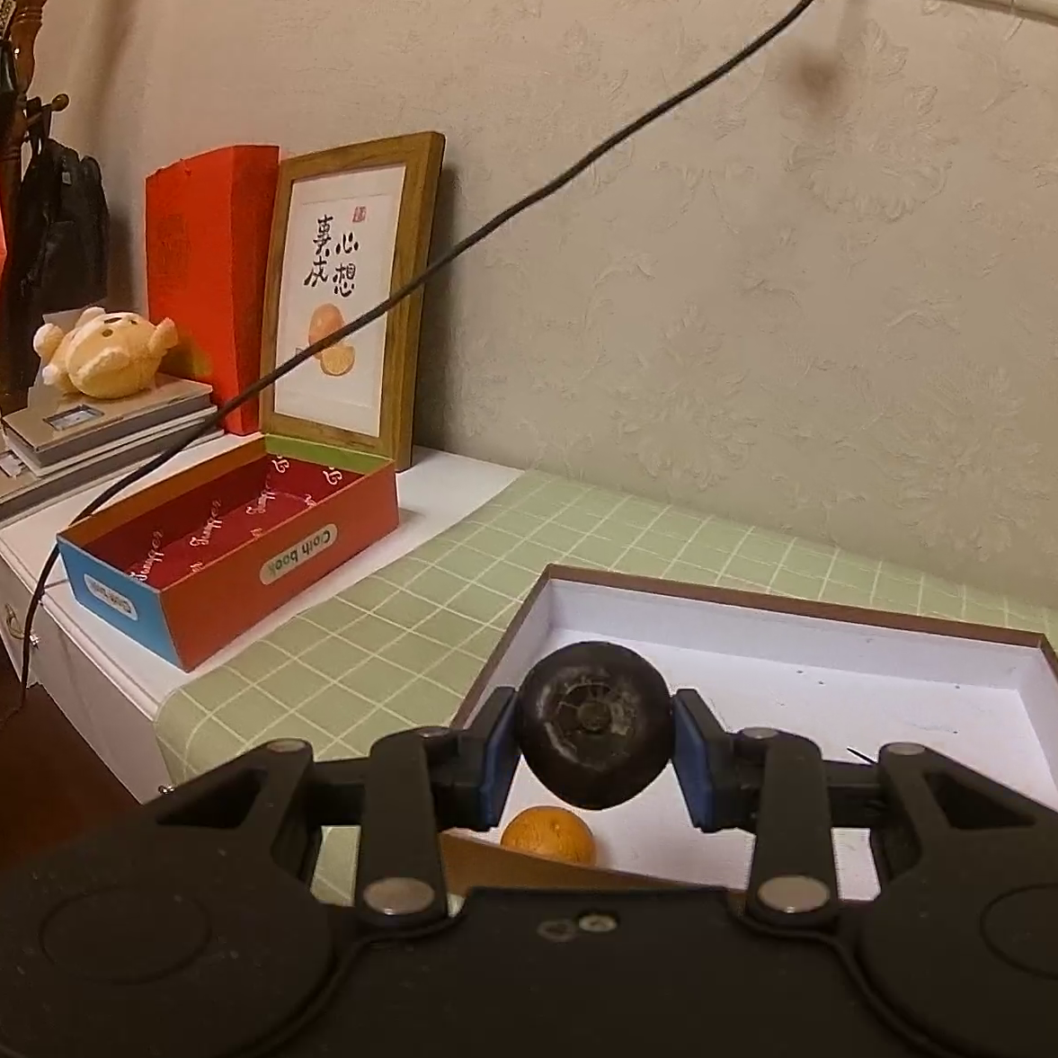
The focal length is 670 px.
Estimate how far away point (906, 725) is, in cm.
35.0
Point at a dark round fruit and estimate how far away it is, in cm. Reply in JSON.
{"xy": [597, 724], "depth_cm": 13.7}
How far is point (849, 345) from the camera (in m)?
0.499
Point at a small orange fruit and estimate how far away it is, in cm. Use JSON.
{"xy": [552, 833], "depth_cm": 24.4}
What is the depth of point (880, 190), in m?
0.435
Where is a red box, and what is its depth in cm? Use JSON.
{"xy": [212, 205], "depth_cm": 63.0}
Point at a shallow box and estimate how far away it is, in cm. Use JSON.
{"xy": [851, 680], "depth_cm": 38.7}
